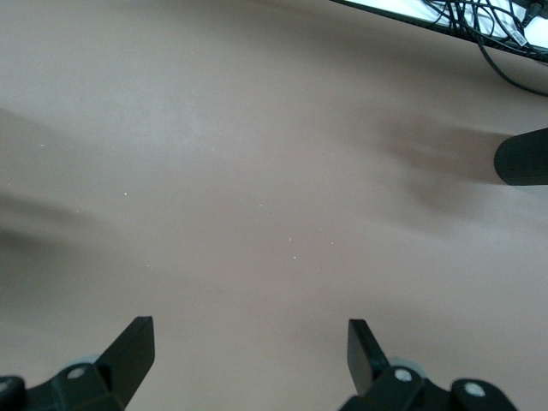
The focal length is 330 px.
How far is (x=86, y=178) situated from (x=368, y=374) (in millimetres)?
676

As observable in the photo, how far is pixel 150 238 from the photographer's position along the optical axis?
0.648 m

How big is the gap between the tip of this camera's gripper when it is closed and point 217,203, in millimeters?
494

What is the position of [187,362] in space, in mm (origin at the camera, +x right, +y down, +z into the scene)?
(-175, 310, 655)

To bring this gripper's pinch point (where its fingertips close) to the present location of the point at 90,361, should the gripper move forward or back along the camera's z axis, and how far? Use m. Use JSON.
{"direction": "back", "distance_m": 0.046}

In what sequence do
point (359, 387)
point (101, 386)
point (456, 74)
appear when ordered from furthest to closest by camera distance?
point (456, 74)
point (359, 387)
point (101, 386)

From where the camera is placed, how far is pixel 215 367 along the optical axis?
65.4cm

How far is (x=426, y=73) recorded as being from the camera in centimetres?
62.7

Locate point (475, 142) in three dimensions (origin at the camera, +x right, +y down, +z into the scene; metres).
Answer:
(0.382, -0.123, 0.630)

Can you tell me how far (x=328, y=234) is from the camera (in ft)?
2.103

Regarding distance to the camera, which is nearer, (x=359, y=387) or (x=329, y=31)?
(x=359, y=387)

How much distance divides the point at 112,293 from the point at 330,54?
2.070 ft

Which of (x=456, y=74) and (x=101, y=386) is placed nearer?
(x=101, y=386)

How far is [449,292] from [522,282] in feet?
0.472

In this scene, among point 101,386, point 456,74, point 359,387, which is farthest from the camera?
point 456,74

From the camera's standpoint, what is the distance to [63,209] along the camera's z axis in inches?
25.52

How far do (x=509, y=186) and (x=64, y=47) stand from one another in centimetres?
90.2

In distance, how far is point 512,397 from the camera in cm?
64.5

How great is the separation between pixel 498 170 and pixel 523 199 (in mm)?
77

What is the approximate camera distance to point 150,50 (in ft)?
2.084

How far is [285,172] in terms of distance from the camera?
0.638 metres

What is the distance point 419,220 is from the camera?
637mm

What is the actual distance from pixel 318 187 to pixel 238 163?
159mm

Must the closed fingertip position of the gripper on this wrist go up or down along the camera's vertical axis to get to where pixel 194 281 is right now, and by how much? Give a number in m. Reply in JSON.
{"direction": "down", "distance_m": 0.086}

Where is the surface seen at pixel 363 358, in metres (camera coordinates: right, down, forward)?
(0.032, 0.056, 0.121)

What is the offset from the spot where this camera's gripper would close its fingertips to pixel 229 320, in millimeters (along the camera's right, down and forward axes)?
(-82, 164, 486)

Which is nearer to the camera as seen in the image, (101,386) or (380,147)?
(101,386)
